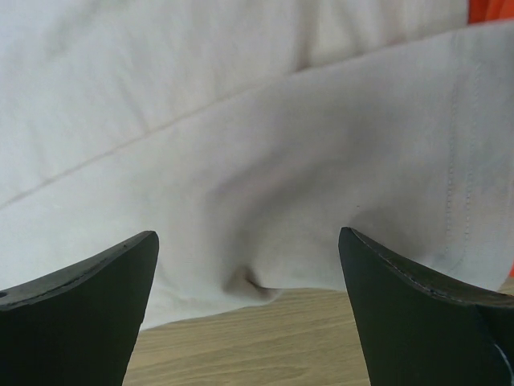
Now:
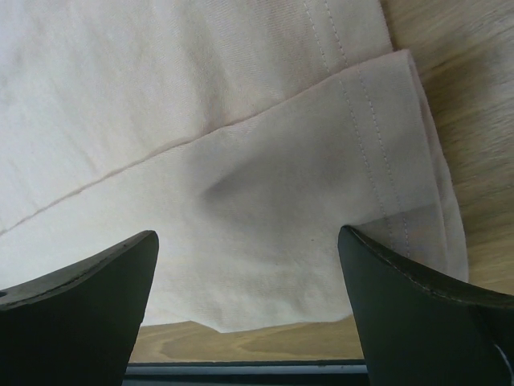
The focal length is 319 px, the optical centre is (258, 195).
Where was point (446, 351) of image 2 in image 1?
on the gripper
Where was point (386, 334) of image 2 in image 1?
on the gripper
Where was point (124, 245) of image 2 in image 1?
on the gripper
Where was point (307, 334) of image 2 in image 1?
out of view
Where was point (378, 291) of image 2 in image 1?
on the gripper
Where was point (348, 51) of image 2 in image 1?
hidden
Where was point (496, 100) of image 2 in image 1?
hidden
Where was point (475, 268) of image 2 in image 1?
out of view
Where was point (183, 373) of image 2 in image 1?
out of view
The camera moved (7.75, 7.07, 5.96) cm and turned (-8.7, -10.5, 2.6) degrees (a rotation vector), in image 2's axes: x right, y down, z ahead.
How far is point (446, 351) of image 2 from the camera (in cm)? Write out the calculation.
Same point in image 1: it moves with the camera, so can't triangulate
Depth by eye ≈ 6.5 cm
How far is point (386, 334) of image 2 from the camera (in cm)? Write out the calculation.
Same point in image 1: it moves with the camera, so can't triangulate
Depth by eye ≈ 9.6 cm
